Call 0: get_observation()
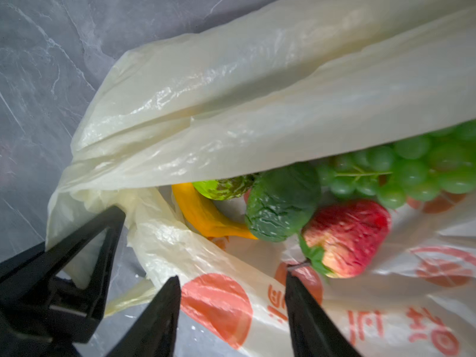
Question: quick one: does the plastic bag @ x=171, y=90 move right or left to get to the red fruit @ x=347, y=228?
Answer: right

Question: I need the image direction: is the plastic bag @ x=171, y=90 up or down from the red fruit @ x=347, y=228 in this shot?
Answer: up

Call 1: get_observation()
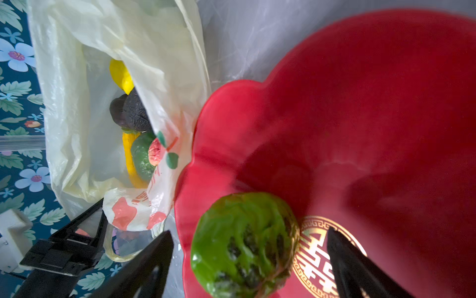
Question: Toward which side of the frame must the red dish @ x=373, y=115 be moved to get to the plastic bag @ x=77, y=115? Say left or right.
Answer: left

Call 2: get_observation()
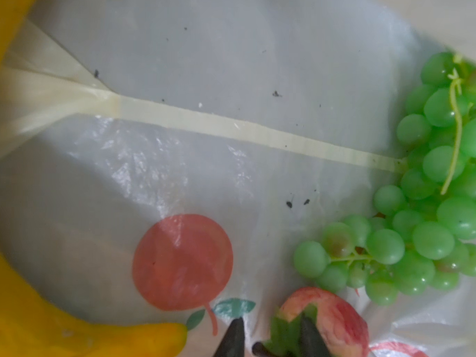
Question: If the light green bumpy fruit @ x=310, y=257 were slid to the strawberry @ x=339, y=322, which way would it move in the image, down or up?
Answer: down

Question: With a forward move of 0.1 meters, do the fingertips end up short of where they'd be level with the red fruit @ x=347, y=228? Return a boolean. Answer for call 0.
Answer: False

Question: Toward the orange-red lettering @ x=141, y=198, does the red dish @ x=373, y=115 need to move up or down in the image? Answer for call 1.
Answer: down

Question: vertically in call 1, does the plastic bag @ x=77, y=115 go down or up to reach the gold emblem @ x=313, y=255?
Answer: down

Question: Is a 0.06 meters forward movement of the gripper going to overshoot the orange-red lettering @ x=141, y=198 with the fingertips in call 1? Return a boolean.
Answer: False

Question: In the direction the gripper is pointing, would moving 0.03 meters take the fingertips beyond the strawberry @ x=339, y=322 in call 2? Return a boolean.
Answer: True

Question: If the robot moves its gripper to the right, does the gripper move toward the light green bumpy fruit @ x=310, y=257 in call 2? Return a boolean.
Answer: True

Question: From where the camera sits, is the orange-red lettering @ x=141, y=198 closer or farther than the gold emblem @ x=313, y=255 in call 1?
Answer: farther

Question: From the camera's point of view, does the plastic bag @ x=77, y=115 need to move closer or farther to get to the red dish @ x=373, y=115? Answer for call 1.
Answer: closer

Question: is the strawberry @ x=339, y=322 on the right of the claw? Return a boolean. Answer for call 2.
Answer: True

